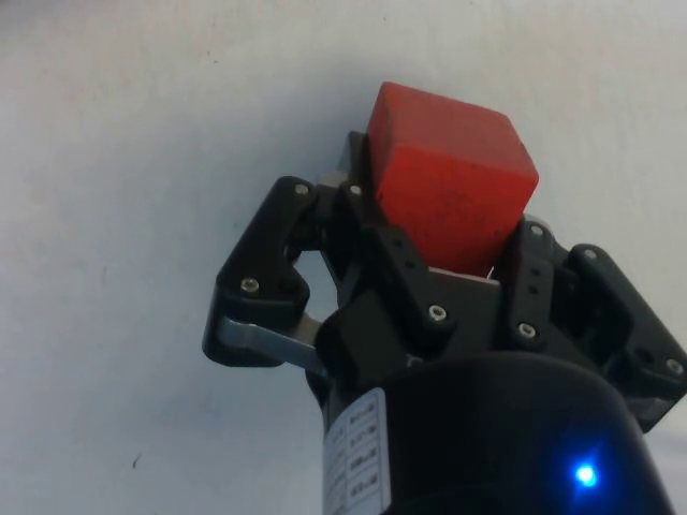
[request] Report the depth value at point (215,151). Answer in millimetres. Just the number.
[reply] 322
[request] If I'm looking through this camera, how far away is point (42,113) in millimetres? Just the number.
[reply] 303
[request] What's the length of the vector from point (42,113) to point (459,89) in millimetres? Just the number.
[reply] 195
